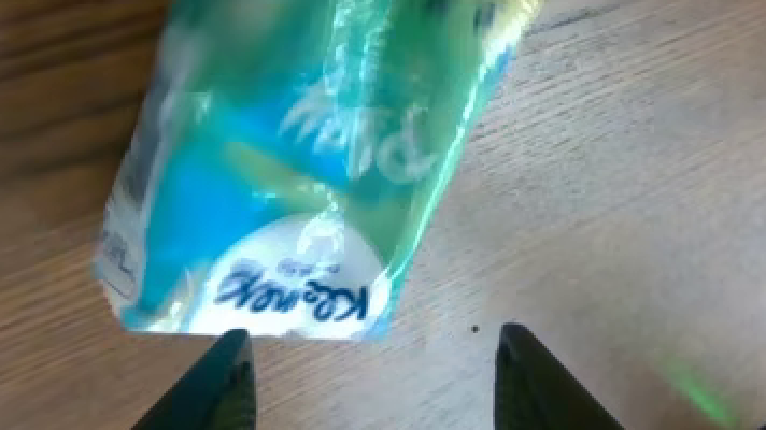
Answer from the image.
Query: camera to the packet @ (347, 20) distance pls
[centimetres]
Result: 9 cm.
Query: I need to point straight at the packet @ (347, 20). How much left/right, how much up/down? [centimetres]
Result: 0 cm to the left / 4 cm up.
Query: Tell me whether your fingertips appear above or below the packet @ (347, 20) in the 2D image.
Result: Below.
